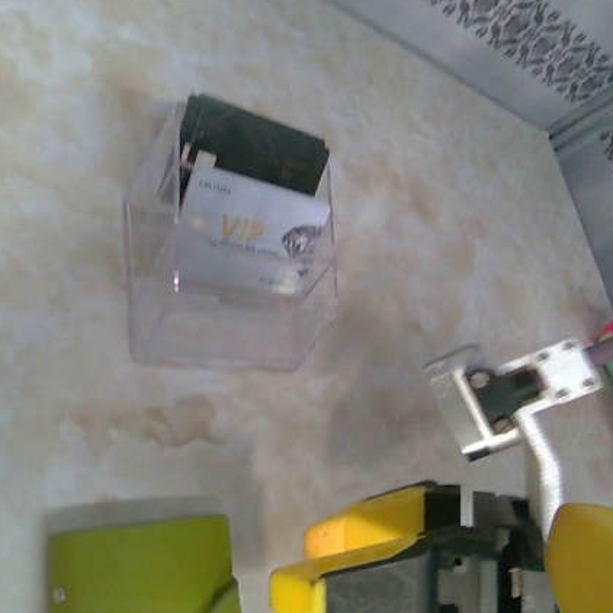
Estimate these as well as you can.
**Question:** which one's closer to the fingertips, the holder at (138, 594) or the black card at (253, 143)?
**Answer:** the holder

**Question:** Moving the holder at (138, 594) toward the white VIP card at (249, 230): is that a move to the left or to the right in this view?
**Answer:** right

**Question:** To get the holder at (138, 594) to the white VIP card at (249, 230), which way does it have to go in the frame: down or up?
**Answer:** up

